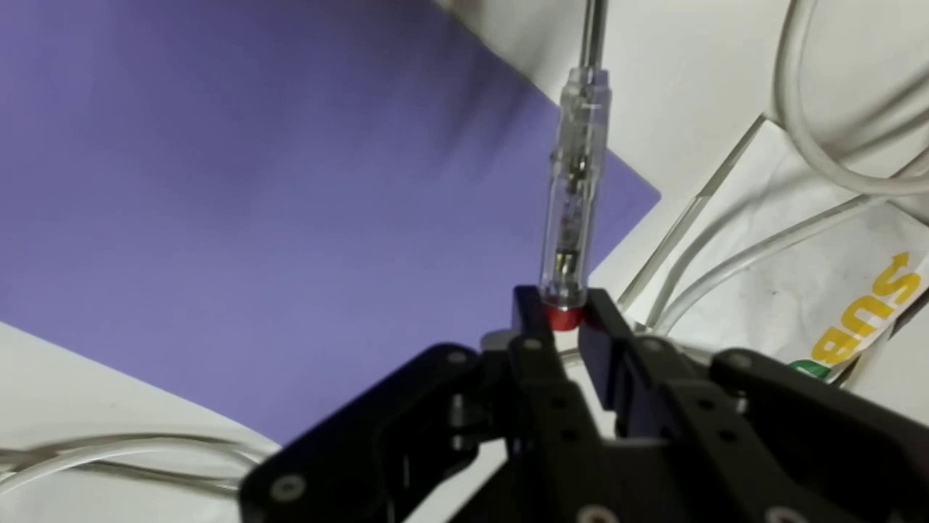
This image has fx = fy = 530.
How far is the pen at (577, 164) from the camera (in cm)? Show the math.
Physical size: about 1.5 cm
Edge pixels: (552, 161), (603, 168)
Size in the image = sqrt((603 - 552)^2 + (168 - 161)^2) = 51 px
Distance from the camera = focal length * physical size / size in the image = 530 * 1.5 / 51 = 15.6 cm
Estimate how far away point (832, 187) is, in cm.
27.7
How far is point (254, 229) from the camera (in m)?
0.268
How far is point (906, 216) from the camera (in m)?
0.287
